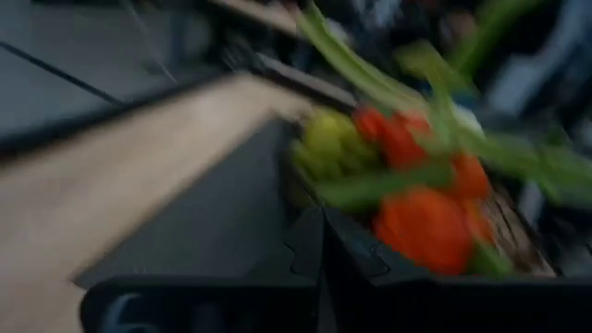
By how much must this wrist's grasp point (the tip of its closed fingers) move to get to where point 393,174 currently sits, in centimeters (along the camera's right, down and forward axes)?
(8.3, -1.4, 18.4)

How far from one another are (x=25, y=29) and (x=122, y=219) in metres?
3.271

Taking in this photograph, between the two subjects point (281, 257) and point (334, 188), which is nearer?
point (281, 257)

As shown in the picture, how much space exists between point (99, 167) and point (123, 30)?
3.595 meters

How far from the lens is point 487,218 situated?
15.41 inches

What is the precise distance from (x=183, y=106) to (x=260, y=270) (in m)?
0.528

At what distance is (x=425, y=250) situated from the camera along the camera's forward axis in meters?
0.230

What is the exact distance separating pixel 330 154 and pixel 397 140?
0.072m

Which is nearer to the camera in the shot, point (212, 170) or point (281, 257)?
point (281, 257)

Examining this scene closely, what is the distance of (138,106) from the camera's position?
1.565 feet

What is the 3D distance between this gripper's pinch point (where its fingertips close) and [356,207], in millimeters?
185

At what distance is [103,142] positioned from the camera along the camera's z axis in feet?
1.277

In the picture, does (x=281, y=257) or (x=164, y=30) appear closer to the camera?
(x=281, y=257)

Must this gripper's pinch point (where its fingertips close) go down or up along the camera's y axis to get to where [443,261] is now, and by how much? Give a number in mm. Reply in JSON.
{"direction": "down", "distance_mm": 51}

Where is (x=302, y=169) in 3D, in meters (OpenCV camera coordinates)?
(0.005, 0.000, 0.322)

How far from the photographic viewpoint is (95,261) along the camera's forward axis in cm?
26.4

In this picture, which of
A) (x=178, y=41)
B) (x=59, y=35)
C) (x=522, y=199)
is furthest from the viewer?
(x=178, y=41)

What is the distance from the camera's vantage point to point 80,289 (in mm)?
242

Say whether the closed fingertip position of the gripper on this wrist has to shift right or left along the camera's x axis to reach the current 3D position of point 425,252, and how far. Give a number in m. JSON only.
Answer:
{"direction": "right", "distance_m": 0.088}

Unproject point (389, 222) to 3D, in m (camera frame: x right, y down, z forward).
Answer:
(0.079, 0.046, 0.257)

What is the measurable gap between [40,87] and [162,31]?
6.253 ft

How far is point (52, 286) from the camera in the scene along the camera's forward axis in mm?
237

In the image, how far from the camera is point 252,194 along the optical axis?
0.401 m

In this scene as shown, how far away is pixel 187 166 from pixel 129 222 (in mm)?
116

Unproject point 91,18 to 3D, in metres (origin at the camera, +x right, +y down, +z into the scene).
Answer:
(-2.214, -1.608, 3.167)

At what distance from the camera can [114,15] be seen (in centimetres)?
345.9

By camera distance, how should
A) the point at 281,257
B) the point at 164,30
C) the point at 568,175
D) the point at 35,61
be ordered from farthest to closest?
1. the point at 164,30
2. the point at 35,61
3. the point at 568,175
4. the point at 281,257
